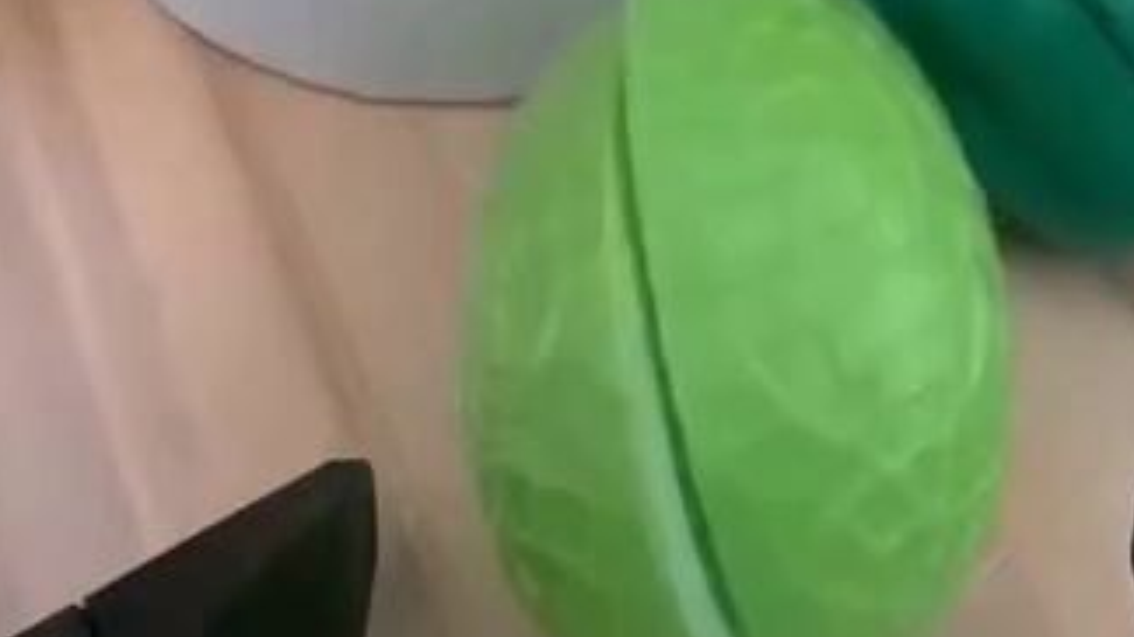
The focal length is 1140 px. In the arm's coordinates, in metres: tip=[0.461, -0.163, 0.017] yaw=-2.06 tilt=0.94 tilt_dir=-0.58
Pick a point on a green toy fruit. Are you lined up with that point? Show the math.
Green toy fruit: at (740, 327)
Going straight down, the gripper lands at: (749, 517)
Offset right in the picture ≈ -0.005 m
Offset up in the picture ≈ 0.004 m
Picture right, in the arm's axes = (cos(yaw), sin(yaw)) = (cos(-2.06), sin(-2.06)) = (-0.470, -0.883)
Picture up, in the arm's axes = (-sin(yaw), cos(yaw)) = (0.883, -0.470)
Move = offset right * picture right + offset up * picture up = -0.005 * (-0.470, -0.883) + 0.004 * (0.883, -0.470) = (0.006, 0.003) m
New position = tip + move = (0.461, -0.163) + (0.006, 0.003) = (0.467, -0.160) m
Distance to move = sqrt(0.006^2 + 0.003^2) = 0.007 m
Lined up (within 0.02 m)? 0.007 < 0.02, so yes
